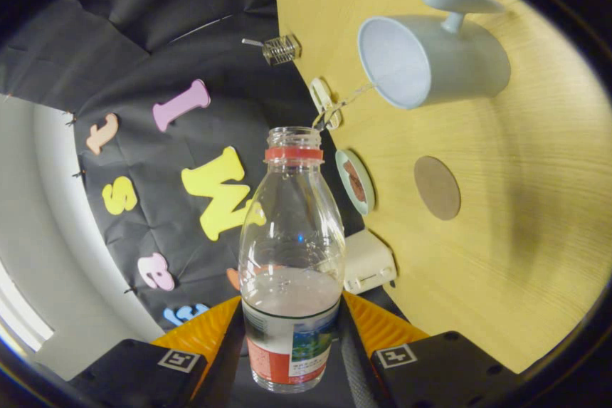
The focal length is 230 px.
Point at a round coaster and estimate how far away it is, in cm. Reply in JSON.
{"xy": [438, 186], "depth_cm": 27.0}
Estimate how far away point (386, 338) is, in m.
0.075
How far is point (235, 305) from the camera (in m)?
0.120
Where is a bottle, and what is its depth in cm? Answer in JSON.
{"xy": [292, 238], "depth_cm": 9.9}
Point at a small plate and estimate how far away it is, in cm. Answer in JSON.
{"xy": [364, 182], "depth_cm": 52.9}
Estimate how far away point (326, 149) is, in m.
0.812
